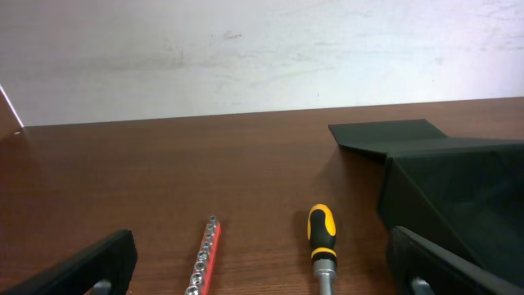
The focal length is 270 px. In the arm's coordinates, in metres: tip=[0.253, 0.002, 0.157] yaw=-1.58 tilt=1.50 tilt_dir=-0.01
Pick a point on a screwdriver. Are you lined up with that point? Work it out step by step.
Screwdriver: pixel (321, 221)
Going straight down, the gripper lands: below the picture
Gap right in the picture ≈ 0.058 m
Gap up in the picture ≈ 0.144 m
Picture right, in the arm's axes = (cos(yaw), sin(yaw)) = (cos(-1.58), sin(-1.58)) = (-0.009, -1.000)
Picture up, in the arm's axes = (-sin(yaw), cos(yaw)) = (1.000, -0.009)
Move = gap right × picture right + gap up × picture up = 0.058 × (-0.009, -1.000) + 0.144 × (1.000, -0.009) = (0.143, -0.059) m
New position = tip + move = (0.253, 0.002) + (0.143, -0.059) = (0.396, -0.057) m
Length of the move = √(0.143² + (-0.059)²) = 0.155 m
Lined up (within 0.02 m)? 0.155 ≥ 0.02, so no
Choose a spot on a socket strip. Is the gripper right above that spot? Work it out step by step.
Socket strip: pixel (205, 265)
Going straight down, the gripper lands: below the picture
Gap right in the picture ≈ -0.063 m
Gap up in the picture ≈ 0.100 m
Picture right, in the arm's axes = (cos(yaw), sin(yaw)) = (cos(-1.58), sin(-1.58)) = (-0.009, -1.000)
Picture up, in the arm's axes = (-sin(yaw), cos(yaw)) = (1.000, -0.009)
Move = gap right × picture right + gap up × picture up = -0.063 × (-0.009, -1.000) + 0.100 × (1.000, -0.009) = (0.101, 0.062) m
New position = tip + move = (0.253, 0.002) + (0.101, 0.062) = (0.354, 0.064) m
Length of the move = √(0.101² + 0.062²) = 0.119 m
Lined up (within 0.02 m)? 0.119 ≥ 0.02, so no
